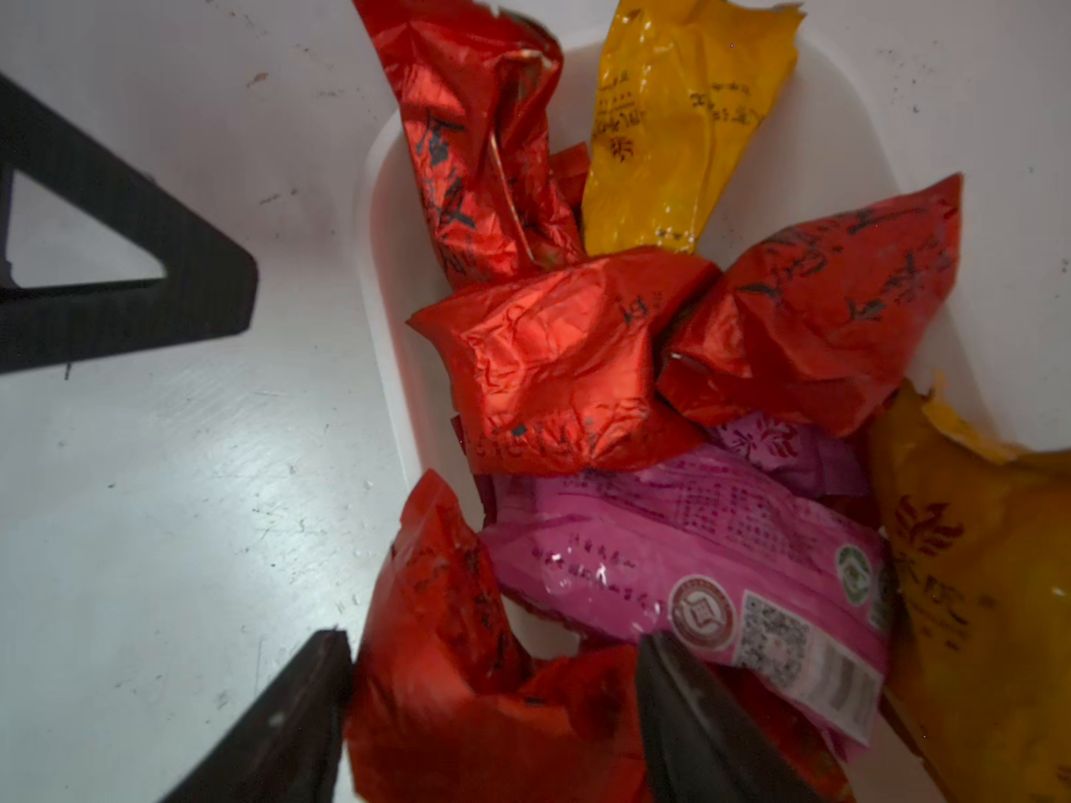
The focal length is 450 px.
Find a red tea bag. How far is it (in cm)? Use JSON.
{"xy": [543, 344], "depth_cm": 12.3}
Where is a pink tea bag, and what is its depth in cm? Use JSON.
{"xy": [686, 545], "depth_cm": 11.5}
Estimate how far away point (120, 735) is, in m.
0.18
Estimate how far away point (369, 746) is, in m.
0.08
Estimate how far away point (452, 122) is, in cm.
13.2
